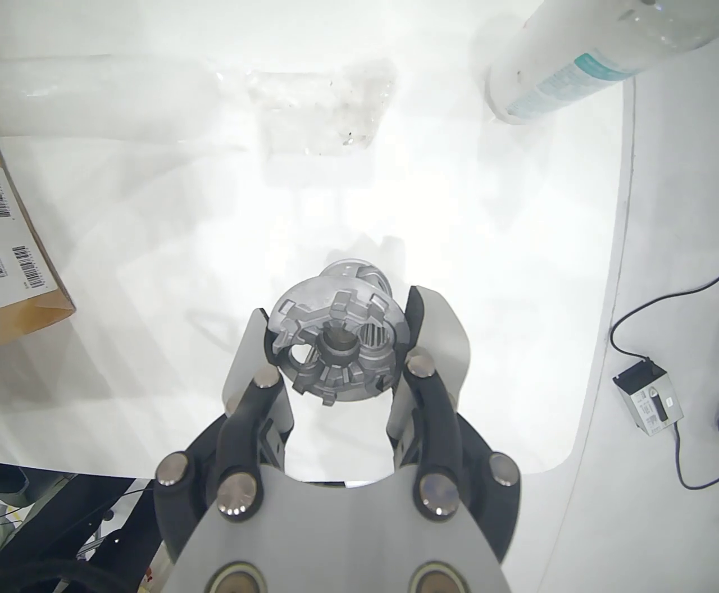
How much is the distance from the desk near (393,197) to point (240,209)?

4.0 in

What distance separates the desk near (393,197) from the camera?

6.5 in

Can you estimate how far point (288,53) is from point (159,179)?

4.5 in

